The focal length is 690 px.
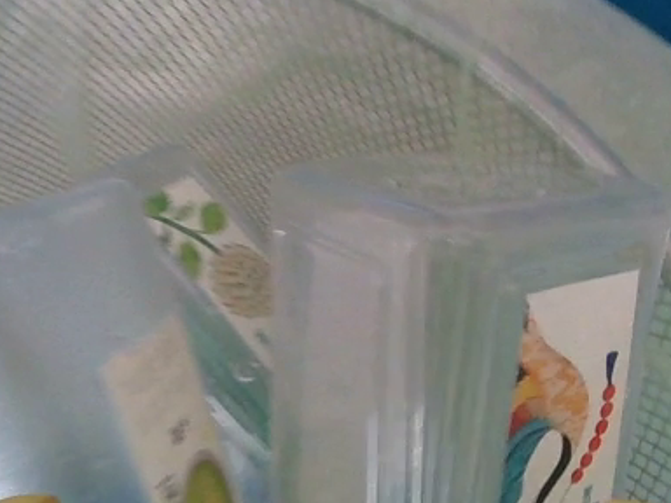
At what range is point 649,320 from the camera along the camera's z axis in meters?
0.13

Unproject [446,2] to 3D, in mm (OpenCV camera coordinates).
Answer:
(22, -50, 140)

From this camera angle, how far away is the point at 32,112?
16.2 centimetres

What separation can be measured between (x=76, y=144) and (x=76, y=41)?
2.8cm

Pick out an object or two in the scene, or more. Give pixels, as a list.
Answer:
- clear bottle (467,392)

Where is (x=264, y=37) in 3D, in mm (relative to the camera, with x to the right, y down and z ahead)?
(-15, -46, 149)

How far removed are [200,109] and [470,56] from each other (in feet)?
0.21

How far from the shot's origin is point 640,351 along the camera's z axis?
128 millimetres

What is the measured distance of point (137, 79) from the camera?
158 mm

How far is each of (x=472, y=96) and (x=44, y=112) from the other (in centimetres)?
9.9

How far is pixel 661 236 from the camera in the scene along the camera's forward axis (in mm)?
127

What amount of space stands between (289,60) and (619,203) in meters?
0.07

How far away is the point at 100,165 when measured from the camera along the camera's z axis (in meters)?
0.17

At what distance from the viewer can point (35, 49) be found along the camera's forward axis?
15.2 cm

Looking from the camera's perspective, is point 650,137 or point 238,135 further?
point 238,135

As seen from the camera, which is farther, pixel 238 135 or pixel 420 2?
pixel 238 135

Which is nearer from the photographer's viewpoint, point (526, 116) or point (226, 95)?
point (526, 116)

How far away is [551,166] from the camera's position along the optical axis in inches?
5.40
